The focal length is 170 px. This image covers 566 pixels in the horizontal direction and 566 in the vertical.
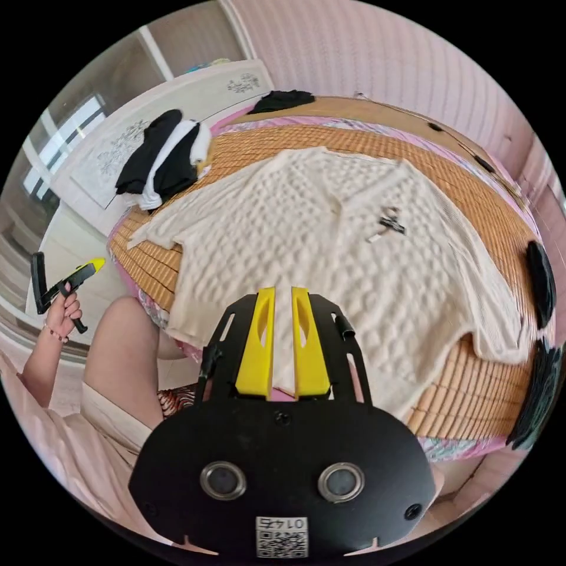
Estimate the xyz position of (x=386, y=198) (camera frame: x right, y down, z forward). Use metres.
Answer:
(0.249, -0.219, 0.322)

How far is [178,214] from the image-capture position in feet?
1.492

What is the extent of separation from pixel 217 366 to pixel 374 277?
0.271 metres

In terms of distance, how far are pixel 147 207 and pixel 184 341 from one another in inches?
21.82

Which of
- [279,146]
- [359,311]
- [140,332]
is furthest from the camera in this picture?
[279,146]

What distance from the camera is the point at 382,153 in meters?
0.401

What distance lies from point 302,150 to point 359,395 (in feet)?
2.060

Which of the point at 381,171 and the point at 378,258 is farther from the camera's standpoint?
the point at 381,171

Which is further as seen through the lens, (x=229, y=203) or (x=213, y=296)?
(x=229, y=203)

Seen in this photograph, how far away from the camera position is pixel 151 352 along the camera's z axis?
1.172ft

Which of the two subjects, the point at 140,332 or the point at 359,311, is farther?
the point at 140,332

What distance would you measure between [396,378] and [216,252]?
1.349 ft

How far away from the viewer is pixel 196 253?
35.7cm

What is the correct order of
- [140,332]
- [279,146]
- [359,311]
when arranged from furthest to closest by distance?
[279,146]
[140,332]
[359,311]

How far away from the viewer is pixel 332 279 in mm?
271

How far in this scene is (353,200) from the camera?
0.332m

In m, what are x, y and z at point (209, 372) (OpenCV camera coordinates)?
(-0.033, 0.037, 0.063)

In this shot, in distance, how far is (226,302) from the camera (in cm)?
29.3

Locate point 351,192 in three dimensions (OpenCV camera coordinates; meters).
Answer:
(0.165, -0.235, 0.346)

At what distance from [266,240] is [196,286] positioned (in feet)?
0.580

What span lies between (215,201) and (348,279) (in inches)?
16.63

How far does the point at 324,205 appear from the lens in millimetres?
334

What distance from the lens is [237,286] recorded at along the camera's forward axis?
299 mm
